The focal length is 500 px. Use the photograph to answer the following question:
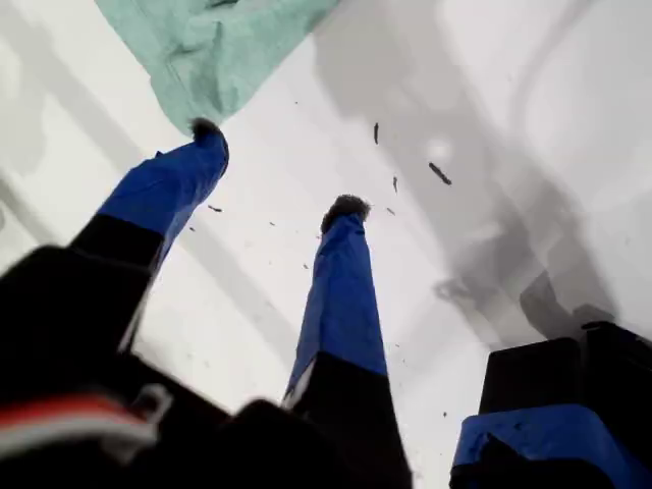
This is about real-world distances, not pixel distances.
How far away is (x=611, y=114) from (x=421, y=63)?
0.086 meters

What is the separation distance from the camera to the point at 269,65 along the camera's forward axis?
269 mm

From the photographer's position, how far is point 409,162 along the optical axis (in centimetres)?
26.3

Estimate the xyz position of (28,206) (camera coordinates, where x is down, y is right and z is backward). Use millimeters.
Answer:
(-32, -245, -418)

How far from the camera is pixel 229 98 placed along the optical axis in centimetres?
28.7

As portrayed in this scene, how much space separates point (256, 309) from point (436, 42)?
0.710 ft

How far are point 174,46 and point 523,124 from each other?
0.192m

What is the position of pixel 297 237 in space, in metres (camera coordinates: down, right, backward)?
(-0.004, -0.016, -0.318)

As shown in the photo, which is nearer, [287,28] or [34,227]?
[287,28]

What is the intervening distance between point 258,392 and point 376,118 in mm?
247

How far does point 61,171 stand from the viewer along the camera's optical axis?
1.248 ft

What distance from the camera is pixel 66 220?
1.333 feet

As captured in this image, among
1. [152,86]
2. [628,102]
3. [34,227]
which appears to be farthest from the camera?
[34,227]

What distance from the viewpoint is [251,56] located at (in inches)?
10.62

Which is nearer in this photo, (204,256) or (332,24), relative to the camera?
(332,24)

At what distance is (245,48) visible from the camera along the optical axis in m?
0.268

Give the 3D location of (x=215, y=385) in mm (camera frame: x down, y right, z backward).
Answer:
(119, -90, -422)

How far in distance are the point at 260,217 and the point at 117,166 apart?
0.375 feet

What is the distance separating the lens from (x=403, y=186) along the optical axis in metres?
0.271

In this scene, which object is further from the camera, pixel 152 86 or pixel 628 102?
pixel 152 86

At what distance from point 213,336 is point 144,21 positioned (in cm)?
22.8

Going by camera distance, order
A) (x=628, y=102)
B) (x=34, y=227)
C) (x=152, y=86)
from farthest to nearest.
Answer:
(x=34, y=227)
(x=152, y=86)
(x=628, y=102)

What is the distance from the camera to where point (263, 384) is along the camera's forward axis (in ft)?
1.298
